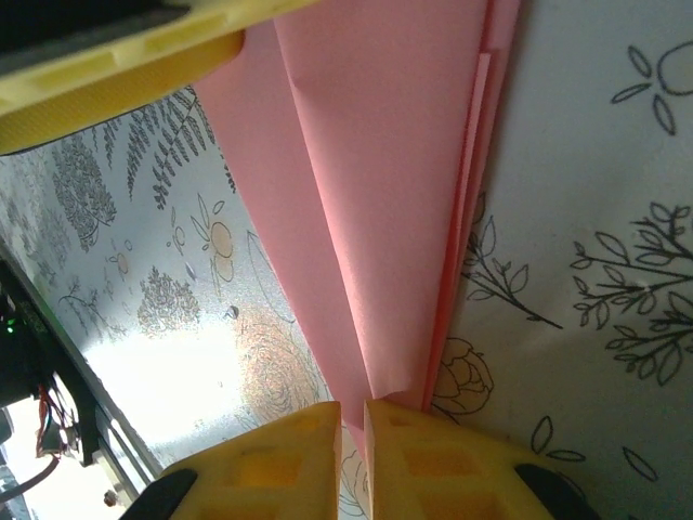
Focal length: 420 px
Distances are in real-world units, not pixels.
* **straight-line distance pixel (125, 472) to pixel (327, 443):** 0.25 m
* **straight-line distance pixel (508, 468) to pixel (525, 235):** 0.03 m
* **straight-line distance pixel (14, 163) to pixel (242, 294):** 0.23 m
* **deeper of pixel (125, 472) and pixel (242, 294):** pixel (125, 472)
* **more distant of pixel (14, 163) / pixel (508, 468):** pixel (14, 163)
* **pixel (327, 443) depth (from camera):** 0.07 m
